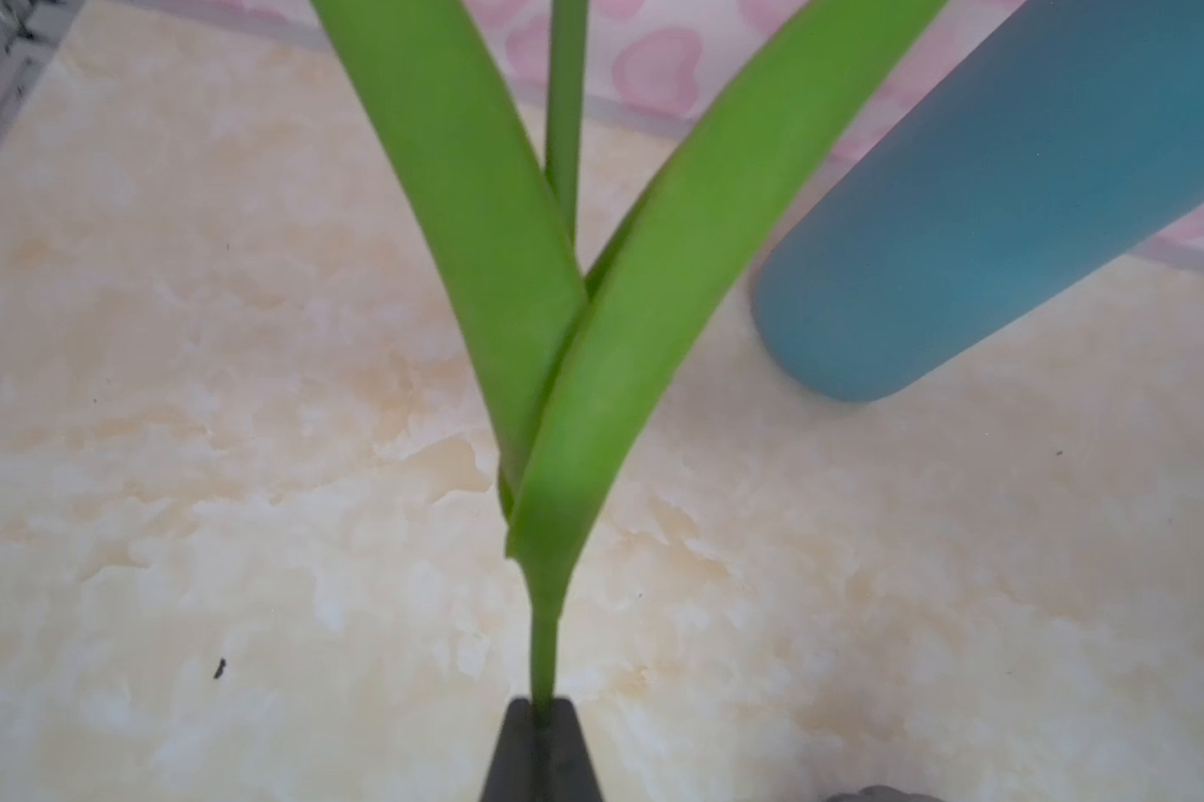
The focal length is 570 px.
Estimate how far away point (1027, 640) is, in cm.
29.0
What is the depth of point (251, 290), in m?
0.294
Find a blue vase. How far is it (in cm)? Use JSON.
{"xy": [1191, 45], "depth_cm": 14.5}
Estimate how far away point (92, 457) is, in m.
0.259
